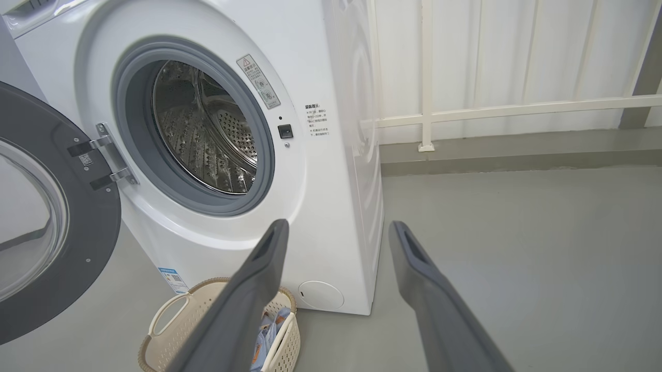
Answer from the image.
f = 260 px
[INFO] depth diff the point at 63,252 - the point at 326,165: 60 mm
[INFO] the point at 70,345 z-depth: 621 mm
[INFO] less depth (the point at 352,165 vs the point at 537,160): the point at 352,165
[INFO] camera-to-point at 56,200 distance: 413 mm
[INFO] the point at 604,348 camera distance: 418 mm
